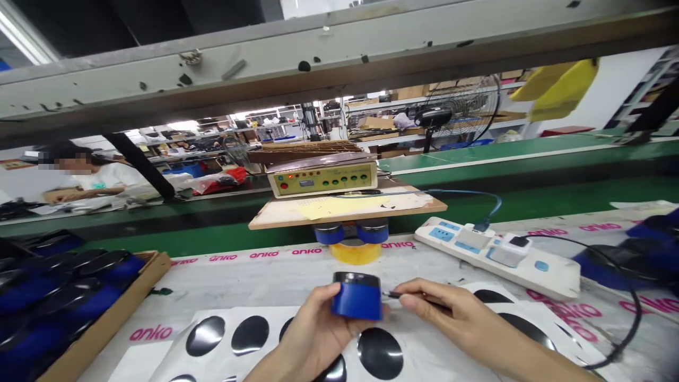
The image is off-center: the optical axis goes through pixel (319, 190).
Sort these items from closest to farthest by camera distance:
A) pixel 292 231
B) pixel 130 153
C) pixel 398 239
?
pixel 398 239, pixel 292 231, pixel 130 153

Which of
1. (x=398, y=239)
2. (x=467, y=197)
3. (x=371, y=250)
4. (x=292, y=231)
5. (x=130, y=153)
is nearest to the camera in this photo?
(x=371, y=250)

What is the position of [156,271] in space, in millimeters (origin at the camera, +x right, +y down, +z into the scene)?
(-339, 223, 344)

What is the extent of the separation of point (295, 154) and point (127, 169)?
2.02 meters

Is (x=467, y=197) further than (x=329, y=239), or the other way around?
(x=467, y=197)

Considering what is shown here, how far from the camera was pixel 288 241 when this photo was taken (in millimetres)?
408

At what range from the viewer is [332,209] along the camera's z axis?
338 millimetres

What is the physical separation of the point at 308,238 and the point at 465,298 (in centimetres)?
29.0

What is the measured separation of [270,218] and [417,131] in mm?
2335

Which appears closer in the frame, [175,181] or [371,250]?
[371,250]

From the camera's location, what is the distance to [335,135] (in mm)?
1940

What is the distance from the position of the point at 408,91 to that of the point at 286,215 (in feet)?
7.12

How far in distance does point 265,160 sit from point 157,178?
53.7 cm

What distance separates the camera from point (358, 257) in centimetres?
31.0

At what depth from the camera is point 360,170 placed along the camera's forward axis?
0.39 metres

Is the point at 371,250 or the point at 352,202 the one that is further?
the point at 352,202

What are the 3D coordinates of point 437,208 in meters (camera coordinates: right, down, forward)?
(0.216, 0.043, 0.302)

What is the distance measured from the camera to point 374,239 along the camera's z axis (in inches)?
11.98

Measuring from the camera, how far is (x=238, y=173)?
37.78 inches

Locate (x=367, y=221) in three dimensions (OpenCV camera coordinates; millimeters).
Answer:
(90, 78, 308)

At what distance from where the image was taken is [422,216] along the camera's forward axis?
1.585ft

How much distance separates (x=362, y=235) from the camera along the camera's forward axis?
312 millimetres

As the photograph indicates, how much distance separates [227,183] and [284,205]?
1.977 feet
